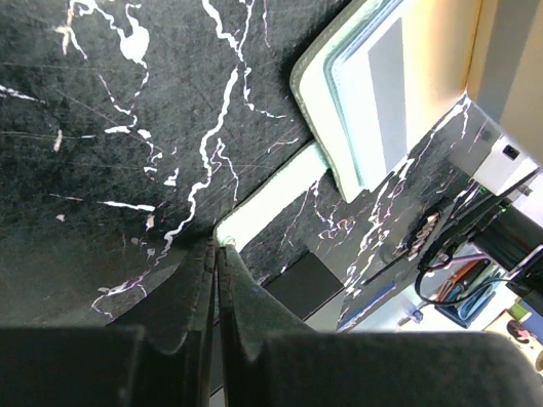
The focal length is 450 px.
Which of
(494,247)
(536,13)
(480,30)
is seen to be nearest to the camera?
(536,13)

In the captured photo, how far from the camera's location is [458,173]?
329 mm

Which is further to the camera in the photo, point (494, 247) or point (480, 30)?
point (494, 247)

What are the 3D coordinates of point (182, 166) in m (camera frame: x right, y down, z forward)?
(-0.023, -0.010, 0.113)

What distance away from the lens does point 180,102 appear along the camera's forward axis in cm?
9.7

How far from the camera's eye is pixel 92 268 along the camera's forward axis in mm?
117

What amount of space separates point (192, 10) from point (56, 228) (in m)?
0.056

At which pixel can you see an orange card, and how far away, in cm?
(452, 48), 15.2 cm

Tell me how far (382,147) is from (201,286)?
0.097m

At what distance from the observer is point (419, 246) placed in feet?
1.278

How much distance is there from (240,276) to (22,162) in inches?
2.16

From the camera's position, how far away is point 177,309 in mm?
86

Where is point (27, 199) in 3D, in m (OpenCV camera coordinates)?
(-0.050, -0.001, 0.086)

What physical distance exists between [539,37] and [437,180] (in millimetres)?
174

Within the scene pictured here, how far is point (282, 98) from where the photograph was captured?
0.400ft

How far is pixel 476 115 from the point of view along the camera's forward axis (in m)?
0.256

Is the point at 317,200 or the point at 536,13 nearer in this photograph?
the point at 536,13

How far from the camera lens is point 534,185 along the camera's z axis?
0.611 m
